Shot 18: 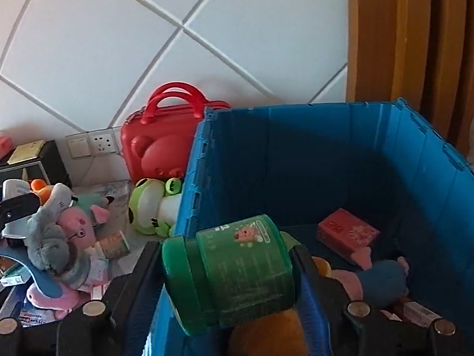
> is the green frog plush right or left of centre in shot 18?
Left
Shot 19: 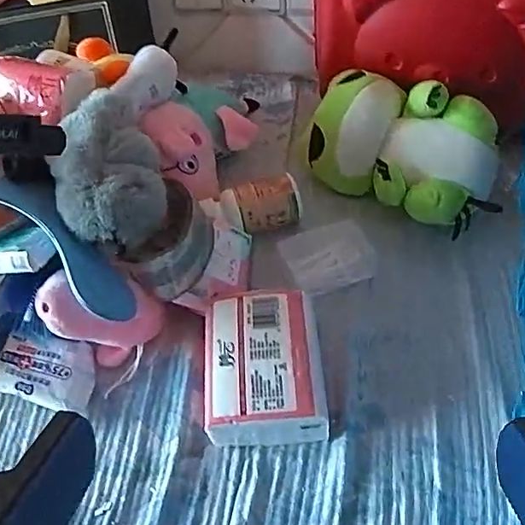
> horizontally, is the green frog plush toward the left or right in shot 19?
Right
